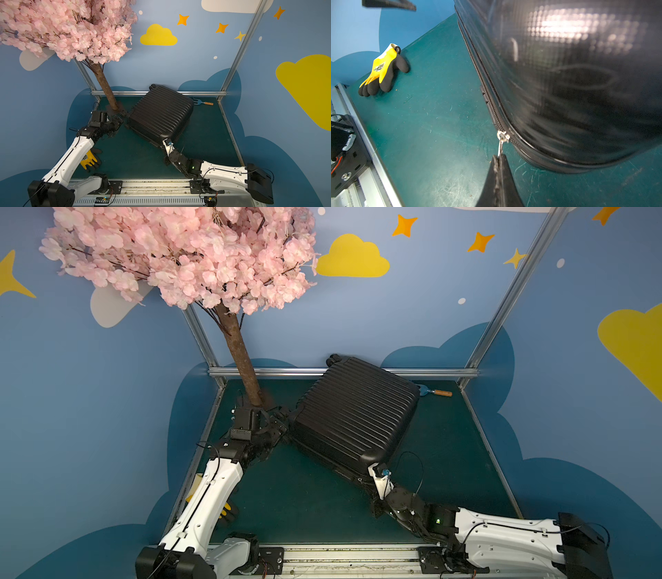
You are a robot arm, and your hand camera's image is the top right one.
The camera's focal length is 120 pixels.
Query: Check whether the distance from the camera to pixel x=380, y=114 is below 60 centimeters. Yes or no?
Result: yes
Query: Check whether the distance from the camera to pixel x=421, y=185 is below 50 centimeters. Yes or no?
Result: yes
Query: Check whether the distance from the camera to pixel x=380, y=155 is below 60 centimeters. Yes or no?
Result: yes
Query: Check whether the distance from the camera to pixel x=449, y=135 is below 14 centimeters. Yes or no?
Result: no
Query: Check whether the distance from the camera to pixel x=422, y=14 is below 100 centimeters. Yes or no?
Result: yes
Query: Check whether the distance from the camera to pixel x=487, y=179 is below 4 centimeters. Yes or no?
Result: no
Query: Estimate the distance that separates pixel x=380, y=114 and pixel x=421, y=185. I need it in cm. Answer in a sentence.
Result: The vector from pixel x=380, y=114 to pixel x=421, y=185 has a length of 24.0 centimeters.
Query: Any idea how far pixel x=438, y=135 is from pixel x=380, y=155? I need it in cm. Answer in a sentence.
Result: The estimated distance from pixel x=380, y=155 to pixel x=438, y=135 is 13.5 centimeters.
